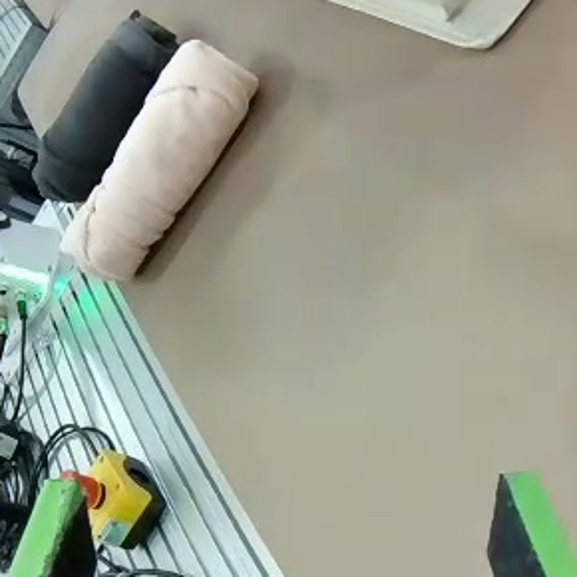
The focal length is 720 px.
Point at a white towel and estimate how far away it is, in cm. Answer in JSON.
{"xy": [190, 118], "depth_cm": 55.0}
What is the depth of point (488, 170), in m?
0.403
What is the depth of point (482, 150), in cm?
41.1
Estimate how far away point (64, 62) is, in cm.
99.0
